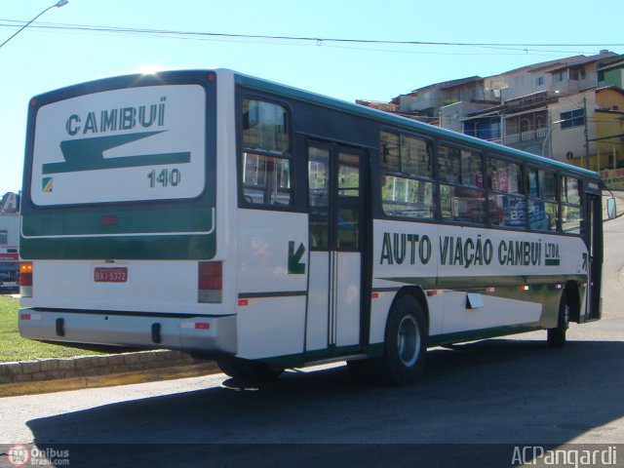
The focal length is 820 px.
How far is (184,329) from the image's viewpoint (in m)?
7.36

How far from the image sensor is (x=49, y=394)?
954 centimetres

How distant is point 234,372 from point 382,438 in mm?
3607

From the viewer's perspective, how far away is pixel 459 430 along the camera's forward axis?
746 centimetres

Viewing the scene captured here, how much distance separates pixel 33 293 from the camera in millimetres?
8531

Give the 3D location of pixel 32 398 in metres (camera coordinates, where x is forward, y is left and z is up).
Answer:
(9.23, 3.13, -1.84)

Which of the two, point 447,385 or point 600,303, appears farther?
point 600,303

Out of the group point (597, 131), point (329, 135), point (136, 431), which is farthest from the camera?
point (597, 131)

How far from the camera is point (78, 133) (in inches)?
332

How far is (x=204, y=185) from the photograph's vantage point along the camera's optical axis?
753 cm

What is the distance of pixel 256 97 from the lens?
8.02 m

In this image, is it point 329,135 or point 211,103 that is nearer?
point 211,103

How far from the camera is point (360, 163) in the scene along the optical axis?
9.59 meters

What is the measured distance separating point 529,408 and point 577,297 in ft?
23.9

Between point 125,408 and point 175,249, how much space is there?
7.12ft

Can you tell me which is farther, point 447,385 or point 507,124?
point 507,124

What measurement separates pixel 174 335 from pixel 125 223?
4.22ft

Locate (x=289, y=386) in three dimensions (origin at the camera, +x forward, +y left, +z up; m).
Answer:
(10.34, 0.29, -1.91)

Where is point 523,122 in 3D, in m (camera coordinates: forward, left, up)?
(67.50, -17.30, 9.15)

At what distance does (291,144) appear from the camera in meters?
8.41

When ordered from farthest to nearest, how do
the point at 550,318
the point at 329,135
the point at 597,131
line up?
the point at 597,131 → the point at 550,318 → the point at 329,135

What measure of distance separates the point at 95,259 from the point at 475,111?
6660 centimetres

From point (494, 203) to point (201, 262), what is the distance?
6.30m
